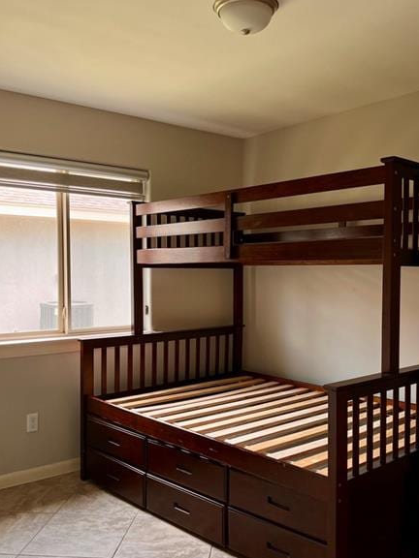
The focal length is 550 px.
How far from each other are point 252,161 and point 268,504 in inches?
110

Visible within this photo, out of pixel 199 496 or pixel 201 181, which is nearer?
pixel 199 496

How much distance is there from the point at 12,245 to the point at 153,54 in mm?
1452

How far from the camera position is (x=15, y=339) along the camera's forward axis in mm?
3396

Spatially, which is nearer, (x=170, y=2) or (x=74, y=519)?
(x=170, y=2)

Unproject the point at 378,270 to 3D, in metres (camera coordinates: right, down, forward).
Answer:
(1.09, -0.05, 3.49)

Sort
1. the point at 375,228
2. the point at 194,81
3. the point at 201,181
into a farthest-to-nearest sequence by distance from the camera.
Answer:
1. the point at 201,181
2. the point at 194,81
3. the point at 375,228

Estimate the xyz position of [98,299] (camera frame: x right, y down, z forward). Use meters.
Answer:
(-0.76, 0.14, 3.77)

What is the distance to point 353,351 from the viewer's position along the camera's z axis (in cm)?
362

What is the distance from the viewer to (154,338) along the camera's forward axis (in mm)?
3797

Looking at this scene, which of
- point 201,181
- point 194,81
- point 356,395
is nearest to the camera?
point 356,395

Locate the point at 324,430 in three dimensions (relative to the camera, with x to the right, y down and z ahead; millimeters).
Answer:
(587, 776, 2756)

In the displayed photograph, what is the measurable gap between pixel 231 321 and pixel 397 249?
2.34 meters

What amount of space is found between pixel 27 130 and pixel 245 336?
2205 mm

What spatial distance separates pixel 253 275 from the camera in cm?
436

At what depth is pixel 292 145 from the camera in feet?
13.2

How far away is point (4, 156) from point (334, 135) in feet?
6.96

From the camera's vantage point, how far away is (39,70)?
9.73 feet

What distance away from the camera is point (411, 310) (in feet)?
10.8

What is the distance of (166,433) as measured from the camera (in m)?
2.84

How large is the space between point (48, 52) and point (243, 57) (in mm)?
952

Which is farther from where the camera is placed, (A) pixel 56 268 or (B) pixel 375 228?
(A) pixel 56 268

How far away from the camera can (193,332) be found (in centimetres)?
403
